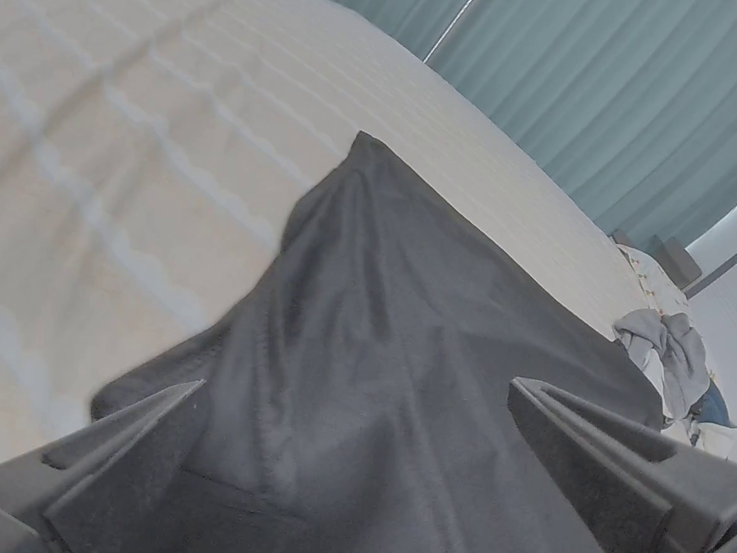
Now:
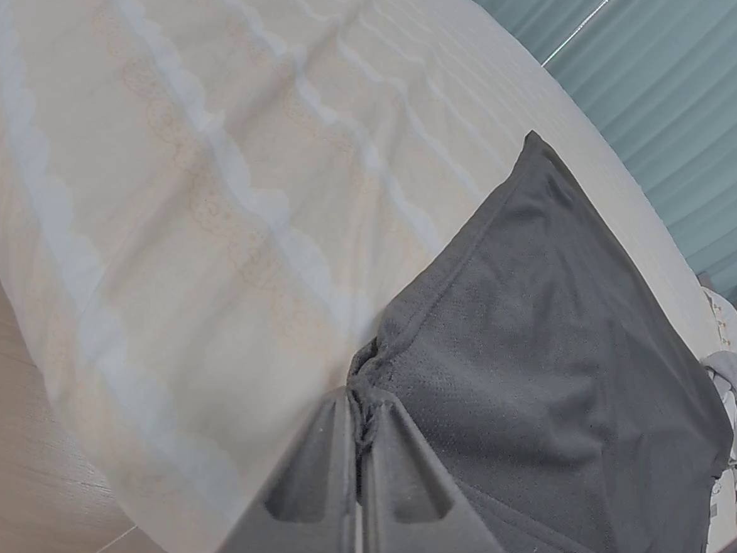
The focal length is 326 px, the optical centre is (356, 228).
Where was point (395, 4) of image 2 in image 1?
[215, 26]
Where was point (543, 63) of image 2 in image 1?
[423, 55]
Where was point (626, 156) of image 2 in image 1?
[523, 135]
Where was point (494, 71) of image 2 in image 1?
[336, 75]
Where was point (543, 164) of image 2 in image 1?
[370, 166]
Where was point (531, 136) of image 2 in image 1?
[360, 138]
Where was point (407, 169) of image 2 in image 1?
[142, 213]
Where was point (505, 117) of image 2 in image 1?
[329, 124]
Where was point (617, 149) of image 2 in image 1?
[514, 129]
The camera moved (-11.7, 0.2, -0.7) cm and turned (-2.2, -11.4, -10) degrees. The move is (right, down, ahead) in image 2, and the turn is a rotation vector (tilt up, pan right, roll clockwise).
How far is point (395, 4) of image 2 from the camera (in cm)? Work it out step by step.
In image 1: (215, 26)
Lens distortion: too large to triangulate
Depth ≈ 40.1 cm
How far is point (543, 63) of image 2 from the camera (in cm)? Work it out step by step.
In image 1: (423, 55)
Lens distortion: too large to triangulate
Depth ≈ 130.0 cm
